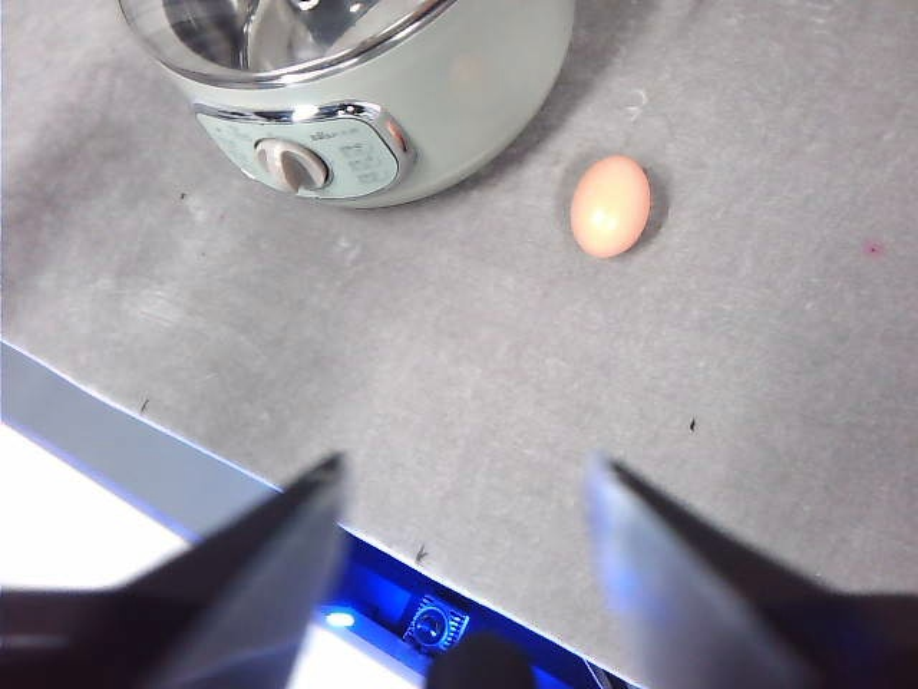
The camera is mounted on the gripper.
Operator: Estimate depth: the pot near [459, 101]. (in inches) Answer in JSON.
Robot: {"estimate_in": 13.4}
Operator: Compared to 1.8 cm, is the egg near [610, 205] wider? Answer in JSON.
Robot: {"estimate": true}
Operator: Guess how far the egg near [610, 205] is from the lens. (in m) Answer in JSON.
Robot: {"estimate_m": 0.350}
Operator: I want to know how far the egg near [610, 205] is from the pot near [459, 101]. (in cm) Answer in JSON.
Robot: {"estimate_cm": 9.8}
